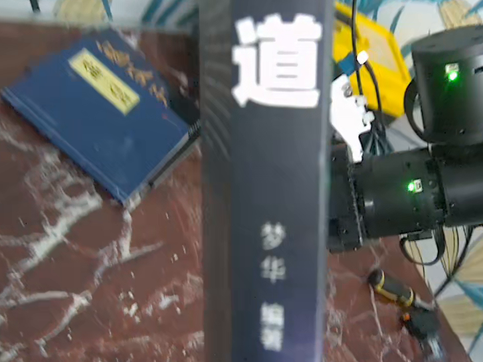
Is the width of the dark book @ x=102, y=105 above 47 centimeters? no
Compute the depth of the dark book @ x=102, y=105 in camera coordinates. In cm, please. 56.1 centimeters
